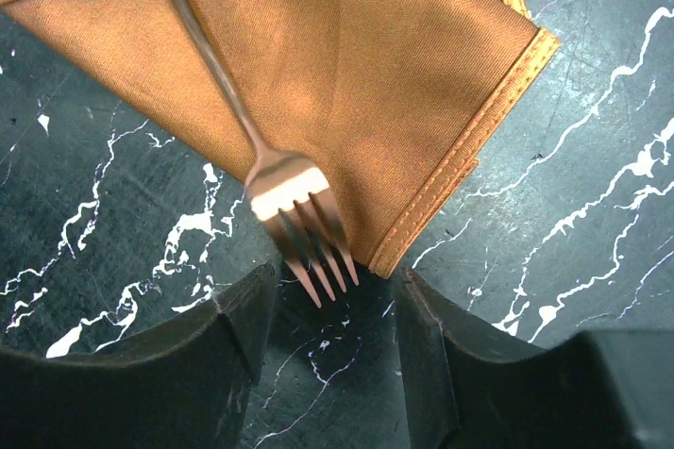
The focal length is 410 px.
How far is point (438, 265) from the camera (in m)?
0.17
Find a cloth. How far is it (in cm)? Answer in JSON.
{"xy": [383, 80], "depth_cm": 13.7}
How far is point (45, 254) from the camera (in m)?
0.17
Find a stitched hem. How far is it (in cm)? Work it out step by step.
Position in the image: (453, 170)
Opposite edges: (375, 273), (552, 36)
Apparent span = sqrt((552 - 375)^2 + (273 - 36)^2) = 296 px
Real span: about 9.5 cm
Distance from the camera = focal length * real span / apparent span = 410 * 9.5 / 296 = 13.2 cm
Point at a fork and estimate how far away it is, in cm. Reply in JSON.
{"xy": [289, 193], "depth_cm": 14.4}
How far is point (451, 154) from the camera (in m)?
0.14
